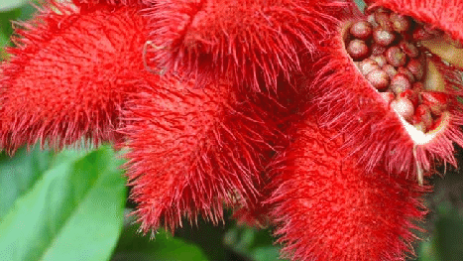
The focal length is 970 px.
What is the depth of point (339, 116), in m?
0.206
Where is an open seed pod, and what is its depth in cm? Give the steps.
Pixel: (390, 95)
Opposite edges: (340, 26), (439, 163)
Span in pixels = √((439 - 340)² + (163 - 26)²) = 169 px
Actual span ≈ 3.6 cm
Depth = focal length · actual span / span in pixels = 970 · 3.6 / 169 = 20.7 cm
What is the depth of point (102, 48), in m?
0.221
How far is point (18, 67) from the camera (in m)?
0.227
